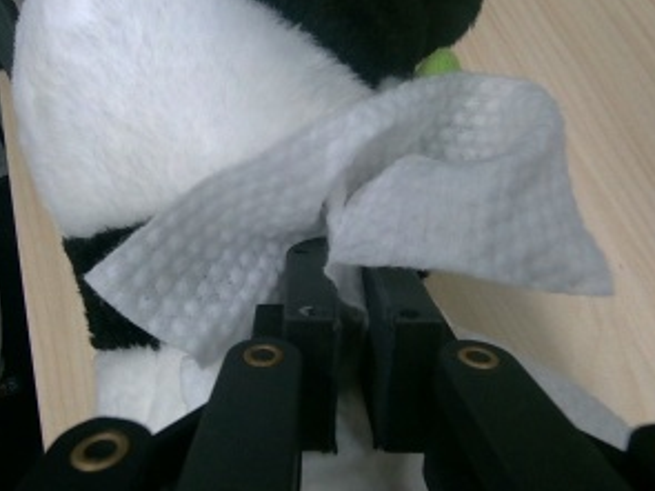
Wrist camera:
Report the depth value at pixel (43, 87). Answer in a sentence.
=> Relative to the camera, pixel (43, 87) sits at a depth of 0.121 m.
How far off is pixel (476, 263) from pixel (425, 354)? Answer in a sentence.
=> The Euclidean distance from pixel (425, 354) to pixel (476, 263) measures 0.028 m.
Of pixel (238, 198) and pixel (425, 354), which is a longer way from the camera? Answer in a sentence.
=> Given pixel (238, 198) and pixel (425, 354), the farther one from the lens is pixel (238, 198).
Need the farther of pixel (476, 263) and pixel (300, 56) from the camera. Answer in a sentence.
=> Looking at pixel (476, 263) and pixel (300, 56), the one further back is pixel (300, 56).
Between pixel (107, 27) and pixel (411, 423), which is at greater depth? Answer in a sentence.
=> In terms of distance to the camera, between pixel (107, 27) and pixel (411, 423) the larger belongs to pixel (107, 27).
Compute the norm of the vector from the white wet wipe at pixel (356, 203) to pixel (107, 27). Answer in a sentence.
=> Between the white wet wipe at pixel (356, 203) and pixel (107, 27), the distance is 0.078 m.
